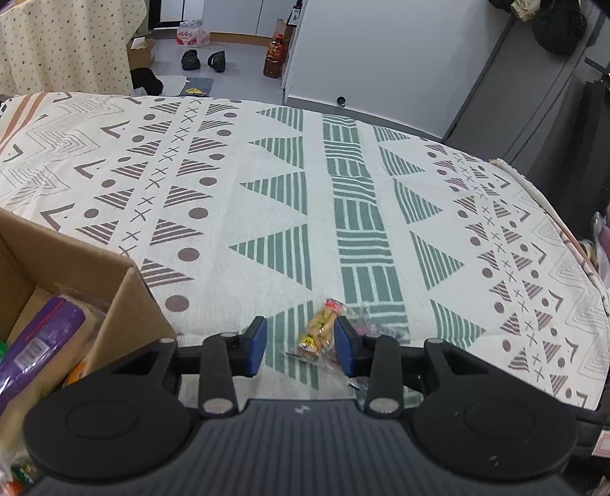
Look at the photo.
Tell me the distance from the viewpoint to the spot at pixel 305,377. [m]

That's 0.187 m.

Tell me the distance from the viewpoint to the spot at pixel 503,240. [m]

That's 0.336 m.

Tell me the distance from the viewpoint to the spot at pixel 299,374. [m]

That's 0.187 m.

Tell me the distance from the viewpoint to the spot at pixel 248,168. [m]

That's 0.302 m.

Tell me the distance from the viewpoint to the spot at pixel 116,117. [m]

That's 0.320 m.

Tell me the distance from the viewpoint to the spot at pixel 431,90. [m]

That's 1.186 m.

